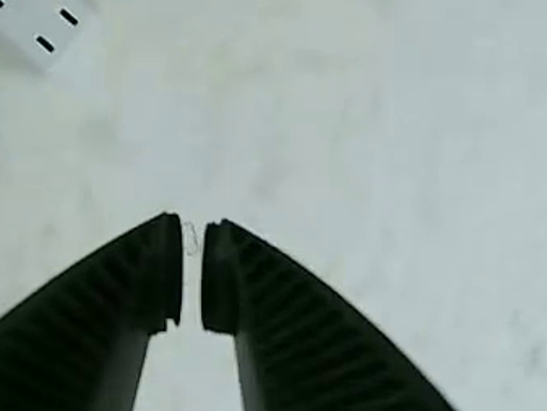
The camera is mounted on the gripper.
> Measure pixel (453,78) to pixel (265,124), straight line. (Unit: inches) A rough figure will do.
3
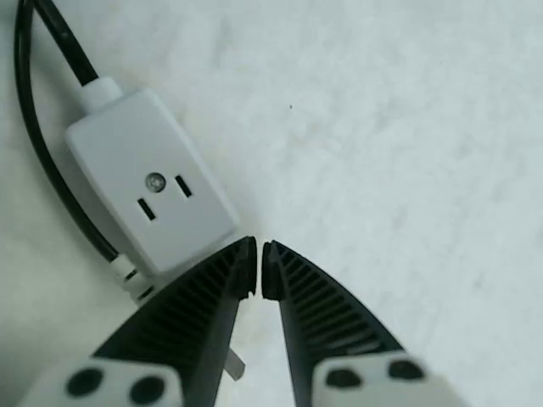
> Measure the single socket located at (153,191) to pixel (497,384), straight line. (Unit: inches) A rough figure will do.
6
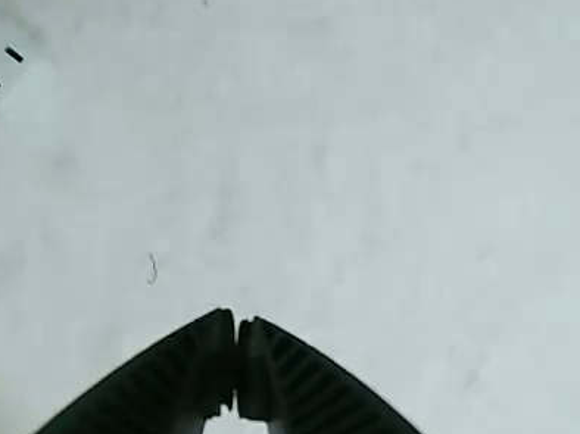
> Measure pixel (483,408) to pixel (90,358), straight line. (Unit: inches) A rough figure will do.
7
